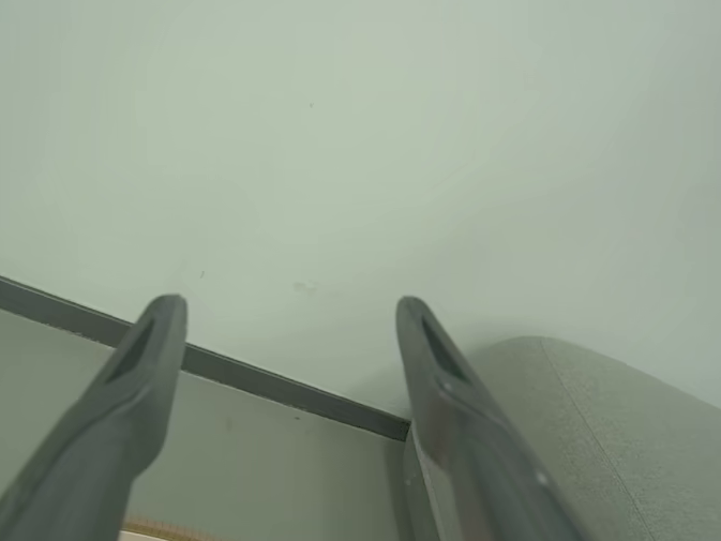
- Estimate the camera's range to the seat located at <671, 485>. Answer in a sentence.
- Relative to the camera, the seat located at <671, 485> sits at a depth of 0.535 m.
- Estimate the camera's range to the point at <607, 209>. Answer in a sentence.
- Relative to the camera, the point at <607, 209> sits at a depth of 0.687 m.
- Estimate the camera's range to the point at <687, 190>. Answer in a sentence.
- Relative to the camera, the point at <687, 190> sits at a depth of 0.688 m.
